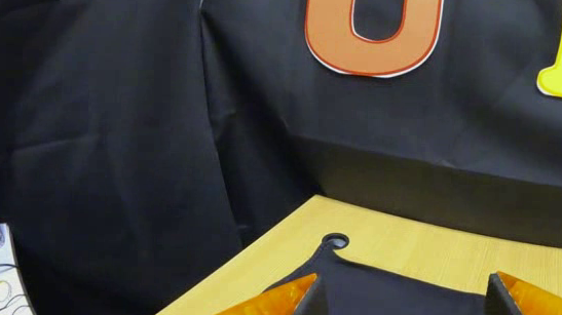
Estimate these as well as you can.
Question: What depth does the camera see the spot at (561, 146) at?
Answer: Somewhere near 0.380m.

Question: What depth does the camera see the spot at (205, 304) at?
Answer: Somewhere near 0.523m.

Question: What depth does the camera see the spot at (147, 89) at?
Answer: Somewhere near 0.756m.

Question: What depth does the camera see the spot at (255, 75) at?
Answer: Somewhere near 0.743m.

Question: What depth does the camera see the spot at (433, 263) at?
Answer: Somewhere near 0.540m.

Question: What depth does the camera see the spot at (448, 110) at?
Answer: Somewhere near 0.502m.

